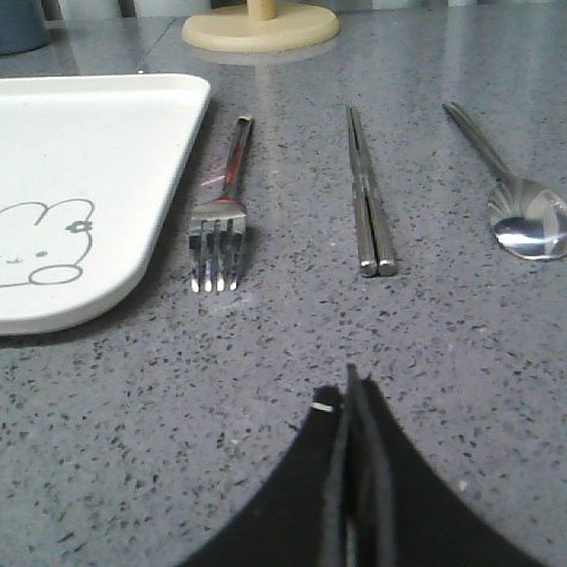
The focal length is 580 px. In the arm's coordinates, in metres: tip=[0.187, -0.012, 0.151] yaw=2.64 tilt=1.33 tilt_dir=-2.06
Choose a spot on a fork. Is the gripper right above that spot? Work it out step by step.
Fork: at (217, 221)
Spot straight below the gripper: (366, 554)
Offset right in the picture ≈ -0.057 m
Offset up in the picture ≈ 0.139 m
Picture right, in the arm's axes = (cos(yaw), sin(yaw)) = (cos(2.64), sin(2.64)) = (-0.877, 0.481)
Picture up, in the arm's axes = (-sin(yaw), cos(yaw)) = (-0.481, -0.877)
Move = offset right × picture right + offset up × picture up = -0.057 × (-0.877, 0.481) + 0.139 × (-0.481, -0.877) = (-0.017, -0.149) m
Target = tip + move = (0.187, -0.012) + (-0.017, -0.149) = (0.170, -0.161) m
Length of the move = √((-0.017)² + (-0.149)²) = 0.150 m
Lined up (within 0.02 m)? 0.150 ≥ 0.02, so no
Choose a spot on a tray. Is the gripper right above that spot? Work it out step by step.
Tray: at (76, 158)
Spot straight below the gripper: (366, 554)
Offset right in the picture ≈ -0.153 m
Offset up in the picture ≈ 0.230 m
Picture right, in the arm's axes = (cos(yaw), sin(yaw)) = (cos(2.64), sin(2.64)) = (-0.877, 0.481)
Picture up, in the arm's axes = (-sin(yaw), cos(yaw)) = (-0.481, -0.877)
Move = offset right × picture right + offset up × picture up = -0.153 × (-0.877, 0.481) + 0.230 × (-0.481, -0.877) = (0.024, -0.275) m
Target = tip + move = (0.187, -0.012) + (0.024, -0.275) = (0.211, -0.287) m
Length of the move = √(0.024² + (-0.275)²) = 0.276 m
Lined up (within 0.02 m)? 0.276 ≥ 0.02, so no
